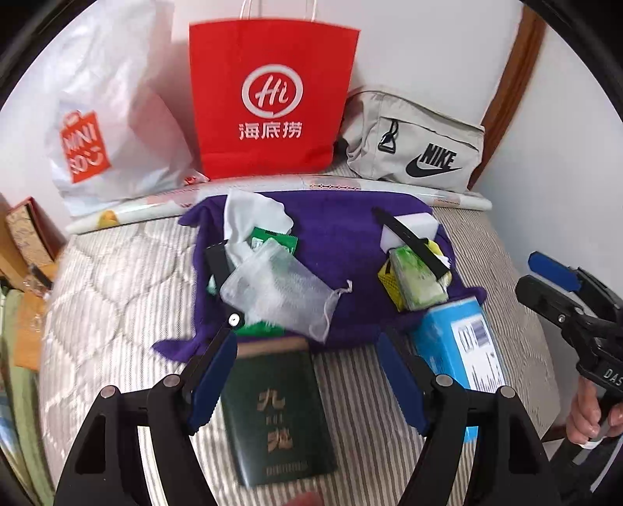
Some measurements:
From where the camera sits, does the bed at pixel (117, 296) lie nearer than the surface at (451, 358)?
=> No.
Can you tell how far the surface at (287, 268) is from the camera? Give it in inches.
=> 9.9 inches.
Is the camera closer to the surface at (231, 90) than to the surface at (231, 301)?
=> No.
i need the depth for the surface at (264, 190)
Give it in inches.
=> 12.4 inches.
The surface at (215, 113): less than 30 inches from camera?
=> Yes.
